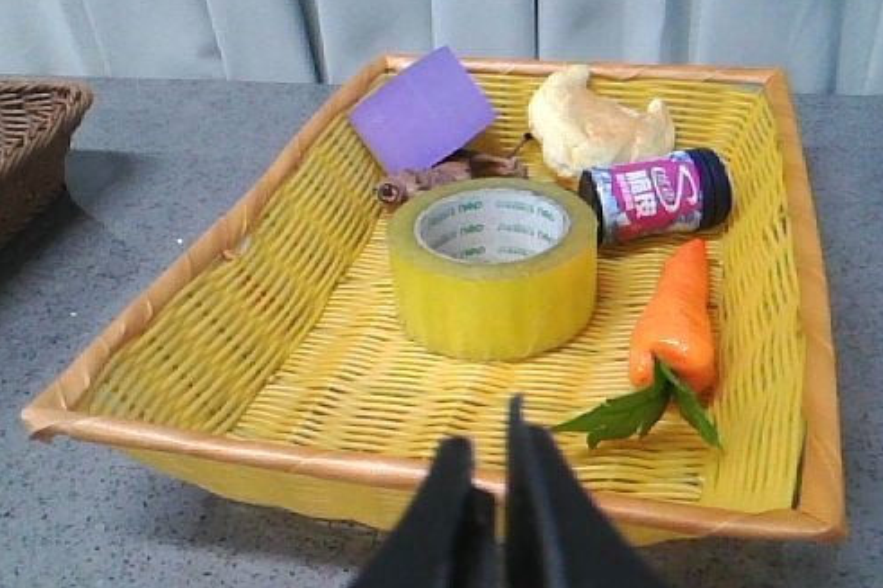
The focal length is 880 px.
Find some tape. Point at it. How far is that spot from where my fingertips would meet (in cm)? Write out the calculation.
Where the fingertips would meet: at (502, 499), depth ~ 11.7 cm
Tape: at (490, 268), depth ~ 42.8 cm
Ahead = object depth - fingertip depth = 42.8 - 11.7 = 31.1 cm
Right of the fingertips ~ 0.2 cm
Down from the fingertips ~ -2.6 cm
Distance = sqrt(ahead**2 + right**2 + down**2) = sqrt(31.1**2 + 0.2**2 + (-2.6)**2) = 31.2 cm
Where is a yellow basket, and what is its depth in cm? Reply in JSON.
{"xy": [272, 313], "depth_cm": 46.2}
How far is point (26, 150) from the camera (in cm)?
54.5
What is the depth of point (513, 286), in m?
0.423
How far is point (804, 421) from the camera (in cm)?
32.1
